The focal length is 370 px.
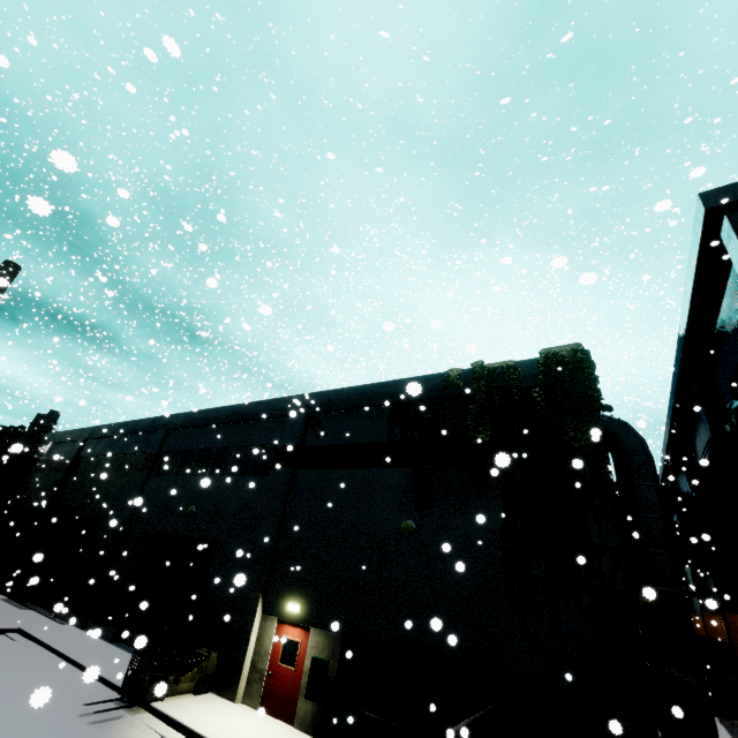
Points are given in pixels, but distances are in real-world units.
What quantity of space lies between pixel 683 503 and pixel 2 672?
42.2m

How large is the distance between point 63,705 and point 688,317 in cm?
2498

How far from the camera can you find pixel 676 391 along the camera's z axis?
65.5 feet

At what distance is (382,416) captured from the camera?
1427cm

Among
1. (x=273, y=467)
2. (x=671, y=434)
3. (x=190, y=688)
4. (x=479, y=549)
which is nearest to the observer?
(x=479, y=549)

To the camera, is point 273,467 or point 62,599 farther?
point 62,599

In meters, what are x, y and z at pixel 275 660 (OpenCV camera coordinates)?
(-3.03, 9.38, 11.89)

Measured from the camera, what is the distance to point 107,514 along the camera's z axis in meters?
21.2

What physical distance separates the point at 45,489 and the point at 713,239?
40.6 m

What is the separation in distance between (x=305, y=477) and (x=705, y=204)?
16170 mm

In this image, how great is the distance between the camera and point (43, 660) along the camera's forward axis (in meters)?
13.4

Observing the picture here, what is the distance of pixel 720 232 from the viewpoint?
11602 millimetres

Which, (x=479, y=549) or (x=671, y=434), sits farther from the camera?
(x=671, y=434)

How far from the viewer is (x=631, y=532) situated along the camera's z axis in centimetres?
971

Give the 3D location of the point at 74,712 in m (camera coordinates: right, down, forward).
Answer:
(-8.10, 9.43, 10.14)

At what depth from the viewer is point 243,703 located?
1170cm

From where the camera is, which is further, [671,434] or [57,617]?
[671,434]

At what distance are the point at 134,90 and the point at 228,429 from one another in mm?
15498

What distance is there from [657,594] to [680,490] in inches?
1153

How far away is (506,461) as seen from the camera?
357cm

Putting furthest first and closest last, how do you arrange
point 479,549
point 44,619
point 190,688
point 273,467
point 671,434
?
1. point 671,434
2. point 44,619
3. point 273,467
4. point 190,688
5. point 479,549

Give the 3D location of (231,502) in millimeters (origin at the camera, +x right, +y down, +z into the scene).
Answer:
(-6127, 5922, 16406)

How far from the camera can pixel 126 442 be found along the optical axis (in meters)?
24.3
